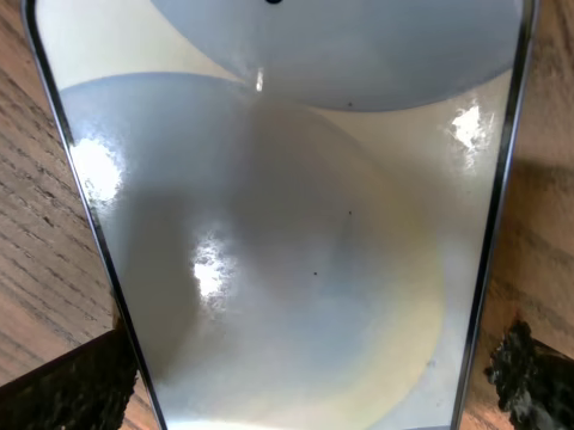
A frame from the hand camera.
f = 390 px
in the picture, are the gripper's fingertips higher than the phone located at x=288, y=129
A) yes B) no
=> B
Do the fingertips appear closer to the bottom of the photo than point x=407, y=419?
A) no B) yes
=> A
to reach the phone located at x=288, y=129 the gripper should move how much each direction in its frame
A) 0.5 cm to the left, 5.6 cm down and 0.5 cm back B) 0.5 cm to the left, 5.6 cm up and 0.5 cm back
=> B
